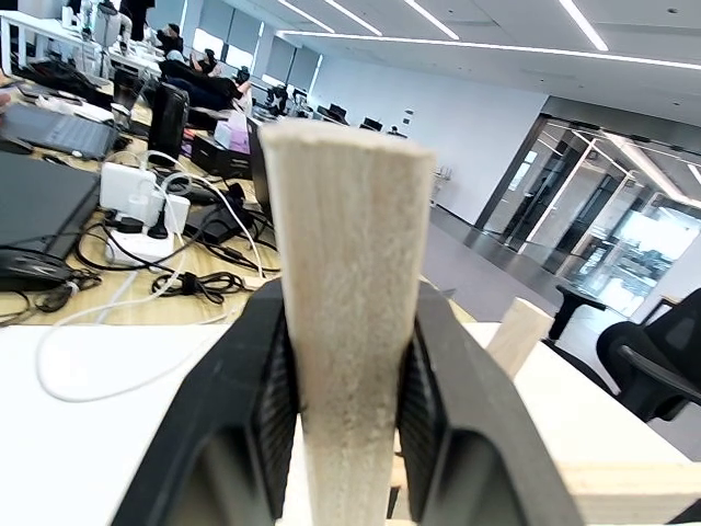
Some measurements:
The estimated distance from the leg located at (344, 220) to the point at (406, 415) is 0.043 metres.
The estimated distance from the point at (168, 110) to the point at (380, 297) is 1.074 metres.
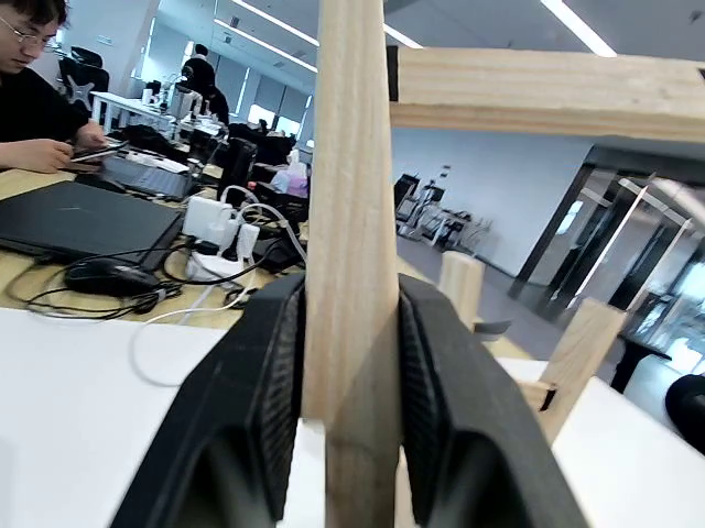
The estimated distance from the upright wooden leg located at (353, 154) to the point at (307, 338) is 0.048 metres.
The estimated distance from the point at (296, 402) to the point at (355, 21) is 0.104 metres.
